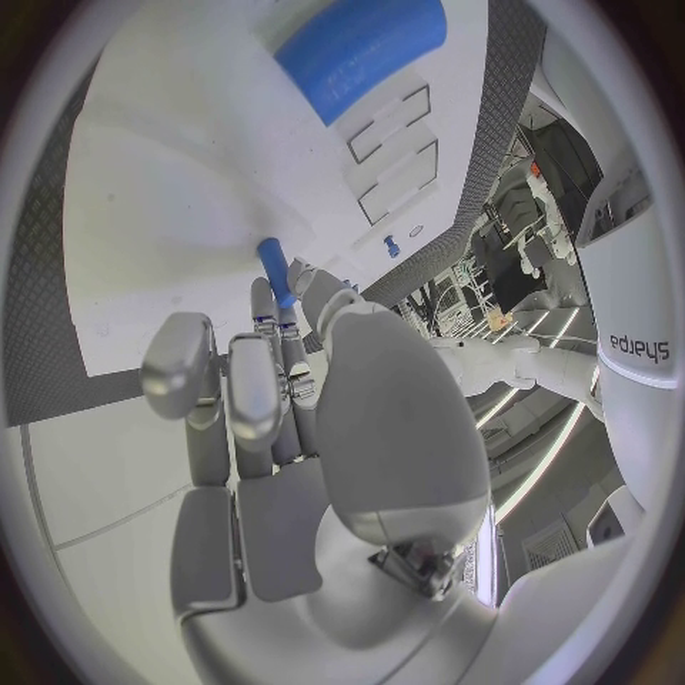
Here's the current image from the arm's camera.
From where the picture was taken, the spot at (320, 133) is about 0.08 meters away.
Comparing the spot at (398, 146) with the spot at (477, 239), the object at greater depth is the spot at (477, 239).
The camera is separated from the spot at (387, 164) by 0.11 meters.
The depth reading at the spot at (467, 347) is 0.38 meters.
